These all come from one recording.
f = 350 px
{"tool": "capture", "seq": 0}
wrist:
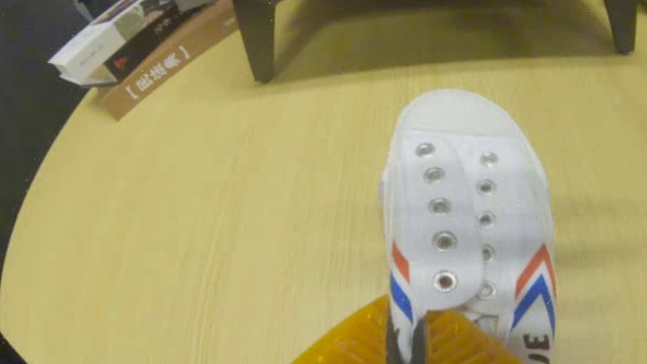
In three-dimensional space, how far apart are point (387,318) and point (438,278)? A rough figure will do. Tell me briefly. Just about 29 mm.
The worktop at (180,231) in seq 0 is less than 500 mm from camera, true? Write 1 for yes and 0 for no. 1
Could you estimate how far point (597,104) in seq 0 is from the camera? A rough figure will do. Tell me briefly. 216 mm or so.
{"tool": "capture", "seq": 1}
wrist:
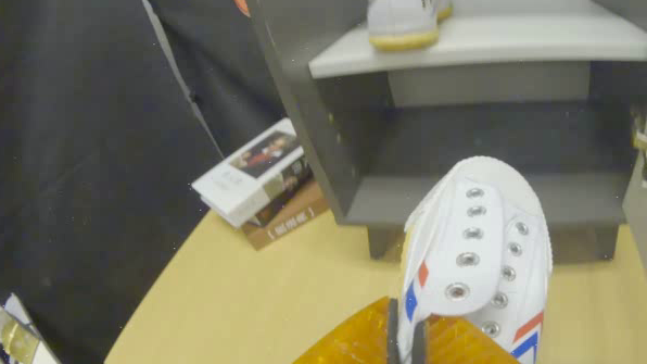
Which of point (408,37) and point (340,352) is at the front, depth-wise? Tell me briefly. The closer one is point (340,352).
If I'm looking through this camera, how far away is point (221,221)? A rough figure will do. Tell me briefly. It's roughly 775 mm from the lens.
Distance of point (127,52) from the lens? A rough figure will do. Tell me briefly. It's 754 mm away.
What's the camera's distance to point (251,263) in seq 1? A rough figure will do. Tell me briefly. Around 643 mm.
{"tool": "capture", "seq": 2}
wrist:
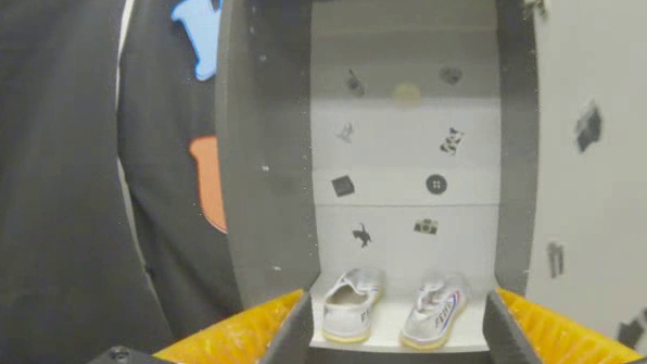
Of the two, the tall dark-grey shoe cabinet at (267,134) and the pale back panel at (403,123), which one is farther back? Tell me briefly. The more distant is the pale back panel.
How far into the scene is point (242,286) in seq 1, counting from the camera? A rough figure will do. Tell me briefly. 601 mm or so.
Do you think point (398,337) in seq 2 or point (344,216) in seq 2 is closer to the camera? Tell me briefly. That's point (398,337) in seq 2.
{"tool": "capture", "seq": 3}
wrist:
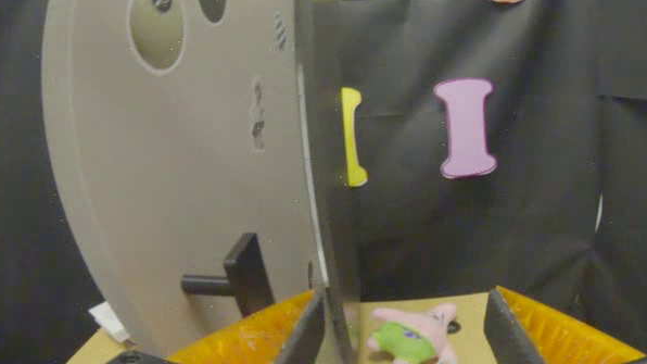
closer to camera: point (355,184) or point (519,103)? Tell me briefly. Closer: point (519,103)
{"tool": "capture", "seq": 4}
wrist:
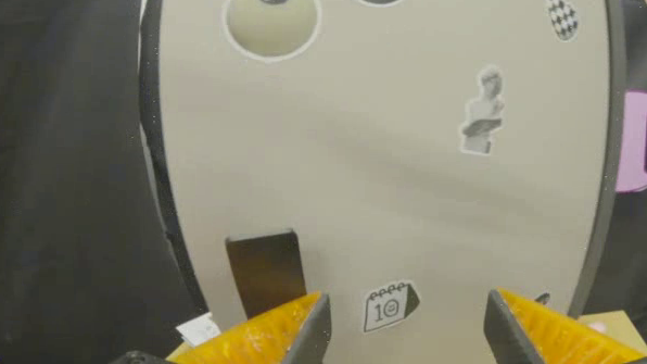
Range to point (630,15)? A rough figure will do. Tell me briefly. It's 503 mm away.
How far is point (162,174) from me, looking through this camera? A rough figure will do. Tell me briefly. About 928 mm.
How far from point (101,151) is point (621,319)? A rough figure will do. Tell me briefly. Straight line: 1479 mm.
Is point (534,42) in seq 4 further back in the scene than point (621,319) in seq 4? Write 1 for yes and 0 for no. 0
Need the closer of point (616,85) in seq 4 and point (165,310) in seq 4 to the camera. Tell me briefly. Point (616,85) in seq 4, by the look of it.
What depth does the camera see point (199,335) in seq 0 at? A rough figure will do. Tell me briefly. Somewhere near 209 mm.
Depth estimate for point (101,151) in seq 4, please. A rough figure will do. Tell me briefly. Roughly 814 mm.
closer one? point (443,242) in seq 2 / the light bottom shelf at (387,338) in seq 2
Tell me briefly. The light bottom shelf at (387,338) in seq 2 is nearer the lens.
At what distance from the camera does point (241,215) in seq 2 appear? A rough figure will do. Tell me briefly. The camera is 446 mm from point (241,215) in seq 2.
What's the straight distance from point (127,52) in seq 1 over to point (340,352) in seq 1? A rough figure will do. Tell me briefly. Close to 950 mm.
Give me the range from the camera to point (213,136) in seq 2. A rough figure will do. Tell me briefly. Around 861 mm.
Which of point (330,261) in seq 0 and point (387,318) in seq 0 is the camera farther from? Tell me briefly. I think point (330,261) in seq 0.
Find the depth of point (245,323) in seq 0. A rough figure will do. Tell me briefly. It's roughly 206 mm from the lens.
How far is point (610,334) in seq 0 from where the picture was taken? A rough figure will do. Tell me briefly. The camera is 128 mm from point (610,334) in seq 0.
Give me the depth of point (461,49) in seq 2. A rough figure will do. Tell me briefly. Close to 547 mm.
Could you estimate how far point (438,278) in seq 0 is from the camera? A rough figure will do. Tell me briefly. 132 mm.
